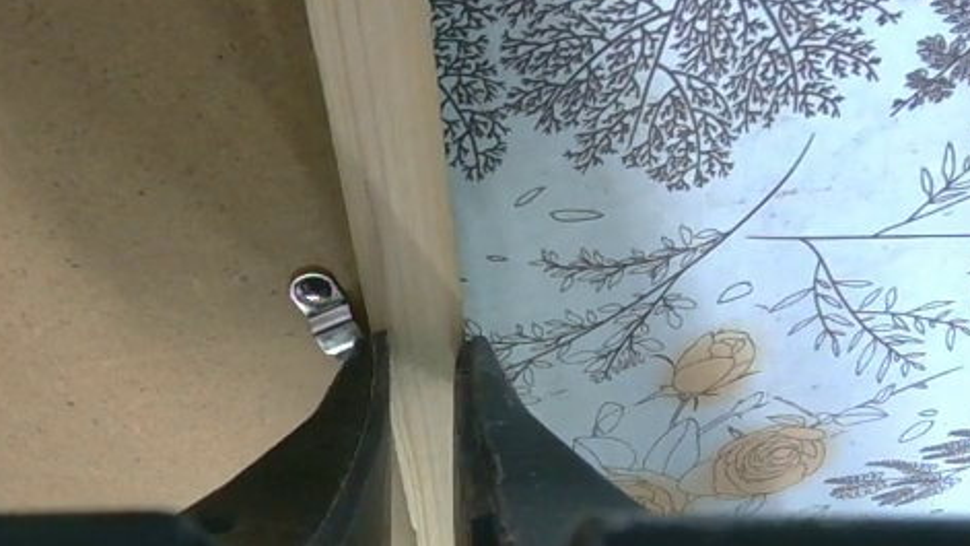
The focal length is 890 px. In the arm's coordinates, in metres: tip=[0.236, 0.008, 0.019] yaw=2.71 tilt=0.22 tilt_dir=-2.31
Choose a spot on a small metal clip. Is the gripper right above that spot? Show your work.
Small metal clip: at (314, 289)
Going straight down, the gripper lands at: (419, 301)
Offset right in the image ≈ -0.017 m
Offset up in the image ≈ 0.006 m
Image right, in the arm's axes = (cos(yaw), sin(yaw)) = (cos(2.71), sin(2.71)) = (-0.908, 0.418)
Image up, in the arm's axes = (-sin(yaw), cos(yaw)) = (-0.418, -0.908)
Move = offset right × image right + offset up × image up = -0.017 × (-0.908, 0.418) + 0.006 × (-0.418, -0.908) = (0.013, -0.013) m
Target = tip + move = (0.236, 0.008) + (0.013, -0.013) = (0.249, -0.005) m
Distance to move = √(0.013² + (-0.013)²) = 0.018 m
Lined up (within 0.02 m)? 0.018 < 0.02, so yes
